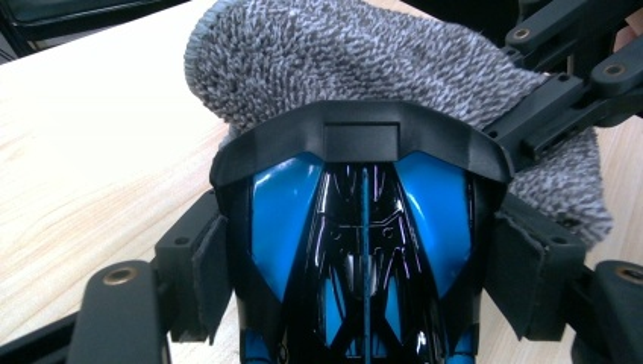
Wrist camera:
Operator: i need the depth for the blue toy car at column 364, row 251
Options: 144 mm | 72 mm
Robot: 72 mm
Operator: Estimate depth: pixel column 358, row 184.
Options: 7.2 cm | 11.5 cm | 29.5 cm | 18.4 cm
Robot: 7.2 cm
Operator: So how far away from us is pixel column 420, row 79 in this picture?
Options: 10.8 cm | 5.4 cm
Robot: 10.8 cm
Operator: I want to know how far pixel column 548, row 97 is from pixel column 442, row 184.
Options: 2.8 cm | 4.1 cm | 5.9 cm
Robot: 5.9 cm
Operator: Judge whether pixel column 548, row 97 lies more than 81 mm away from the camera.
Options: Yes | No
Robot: Yes
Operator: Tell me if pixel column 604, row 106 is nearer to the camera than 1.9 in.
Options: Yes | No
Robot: No
